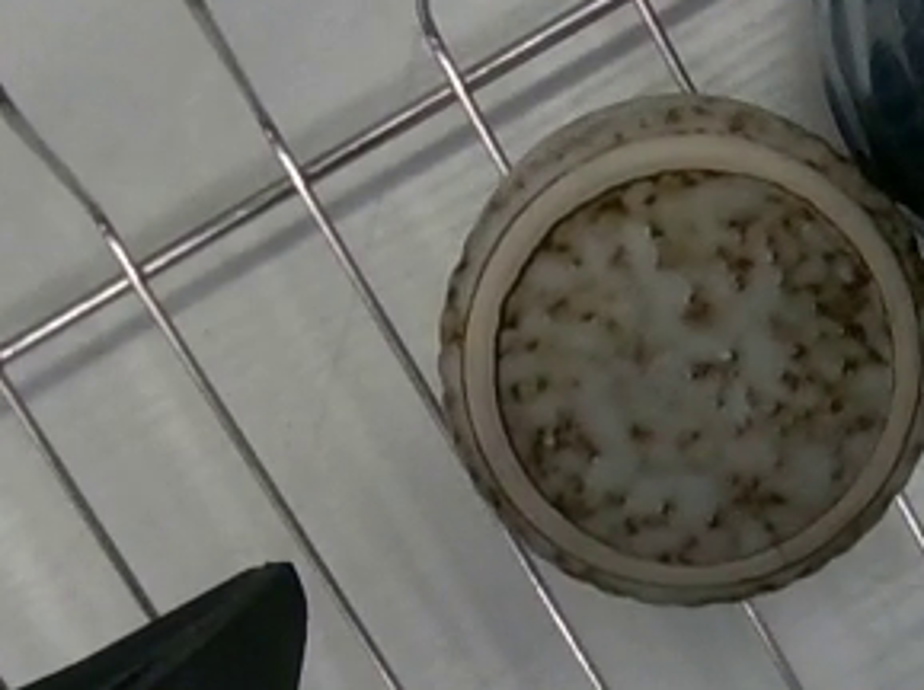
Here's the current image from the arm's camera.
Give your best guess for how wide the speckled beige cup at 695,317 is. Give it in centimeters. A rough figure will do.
6 cm

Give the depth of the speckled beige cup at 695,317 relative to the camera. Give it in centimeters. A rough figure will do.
16 cm

